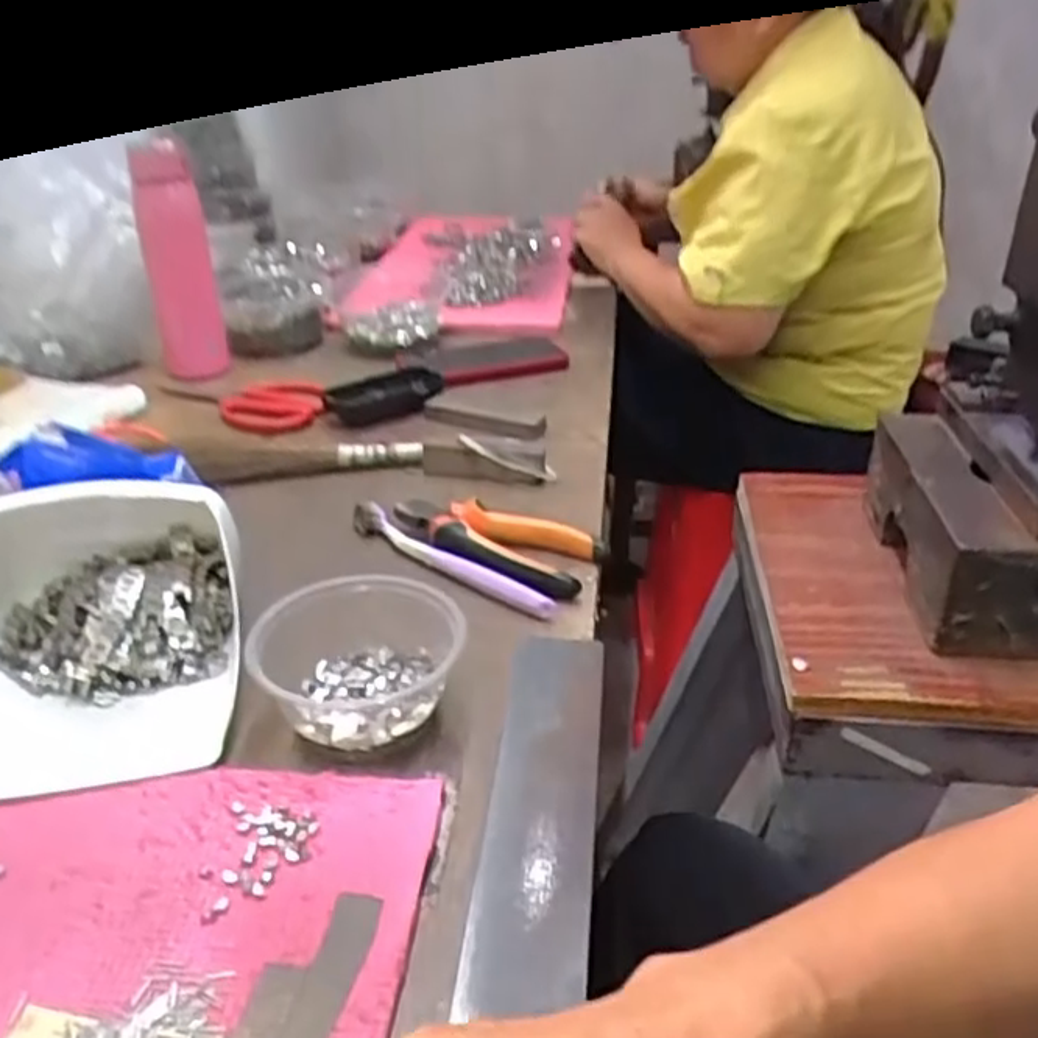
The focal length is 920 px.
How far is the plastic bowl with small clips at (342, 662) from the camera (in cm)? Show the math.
Opposite edges: (244, 643), (466, 642)
Actual size ≈ 11.6 cm
Size in pixels = √((466 - 244)² + (643 - 642)²) = 222 px
Distance from the camera = focal length · actual size / size in pixels = 920 · 11.6 / 222 = 48.1 cm
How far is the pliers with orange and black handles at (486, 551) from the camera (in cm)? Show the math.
Opposite edges: (393, 506), (577, 597)
Actual size ≈ 13.7 cm
Size in pixels = √((577 - 393)² + (597 - 506)²) = 205 px
Distance from the camera = focal length · actual size / size in pixels = 920 · 13.7 / 205 = 61.5 cm
